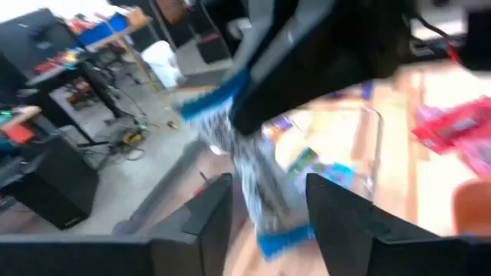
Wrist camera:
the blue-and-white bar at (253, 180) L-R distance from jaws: Left by 0.7 cm
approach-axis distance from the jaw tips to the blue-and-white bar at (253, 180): 0.6 cm
